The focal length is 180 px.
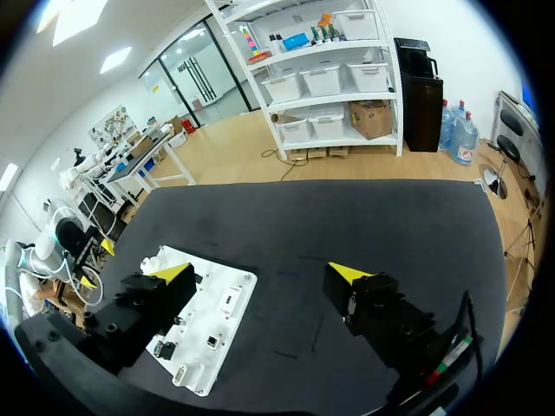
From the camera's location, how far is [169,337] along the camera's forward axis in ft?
0.800

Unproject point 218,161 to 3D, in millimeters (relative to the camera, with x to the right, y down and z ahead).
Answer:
(-627, -523, 2226)

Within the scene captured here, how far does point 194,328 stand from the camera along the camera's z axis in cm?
24.9

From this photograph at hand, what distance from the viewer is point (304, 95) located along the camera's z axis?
4.100ft

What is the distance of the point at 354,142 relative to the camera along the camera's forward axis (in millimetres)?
1325

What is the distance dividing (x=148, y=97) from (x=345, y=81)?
13.165ft

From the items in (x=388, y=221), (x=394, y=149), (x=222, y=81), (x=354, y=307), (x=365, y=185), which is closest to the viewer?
(x=354, y=307)

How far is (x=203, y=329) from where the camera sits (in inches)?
9.59

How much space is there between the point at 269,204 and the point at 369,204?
0.206 meters

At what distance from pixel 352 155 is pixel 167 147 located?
5.891ft

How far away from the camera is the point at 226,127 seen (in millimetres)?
3000

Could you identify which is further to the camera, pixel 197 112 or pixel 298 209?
pixel 197 112

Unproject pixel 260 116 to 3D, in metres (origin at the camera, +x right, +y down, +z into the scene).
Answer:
(-0.116, -1.403, 2.749)

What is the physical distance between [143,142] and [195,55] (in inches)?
84.39

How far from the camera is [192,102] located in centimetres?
310.6

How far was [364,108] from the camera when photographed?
1.070 metres

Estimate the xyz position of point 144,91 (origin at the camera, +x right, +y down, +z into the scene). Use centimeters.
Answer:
(-273.2, -247.6, 280.9)

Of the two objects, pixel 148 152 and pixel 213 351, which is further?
pixel 148 152

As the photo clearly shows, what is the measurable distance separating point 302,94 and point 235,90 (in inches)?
82.21

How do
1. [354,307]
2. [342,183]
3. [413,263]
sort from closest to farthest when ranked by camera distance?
[354,307] → [413,263] → [342,183]

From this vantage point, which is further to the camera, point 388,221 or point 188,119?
point 188,119

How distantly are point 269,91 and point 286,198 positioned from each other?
1.256 meters

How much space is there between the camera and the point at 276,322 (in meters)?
0.227
